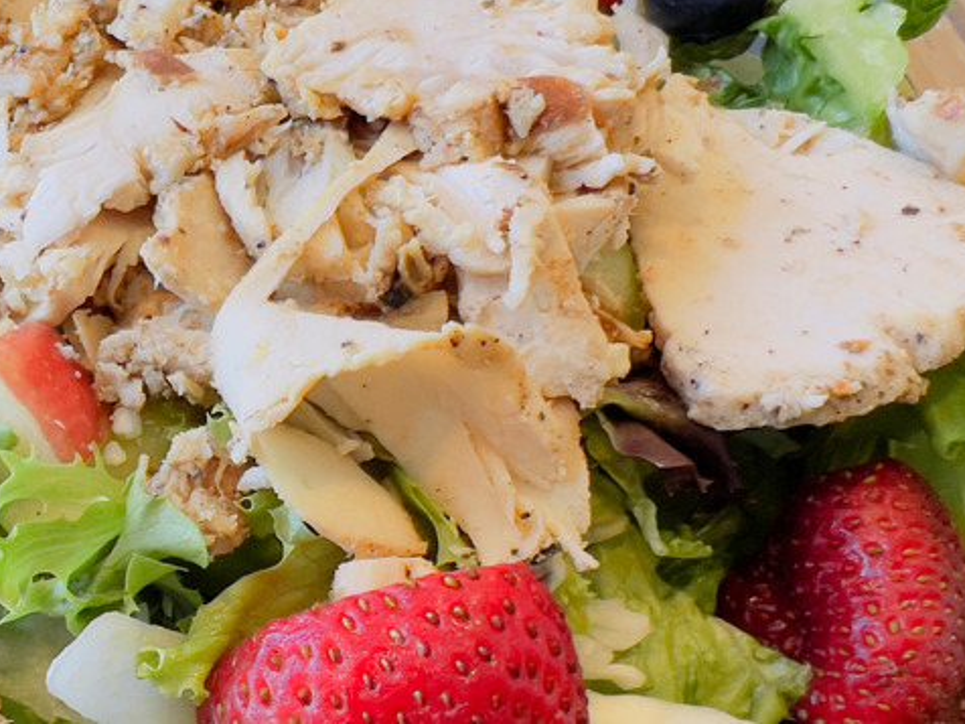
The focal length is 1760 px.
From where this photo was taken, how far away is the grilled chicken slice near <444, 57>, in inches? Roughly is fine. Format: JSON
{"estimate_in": 9}
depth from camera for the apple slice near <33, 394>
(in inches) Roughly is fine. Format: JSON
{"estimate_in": 8}
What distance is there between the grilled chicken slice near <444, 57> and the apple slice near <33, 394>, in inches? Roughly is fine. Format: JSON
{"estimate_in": 3}
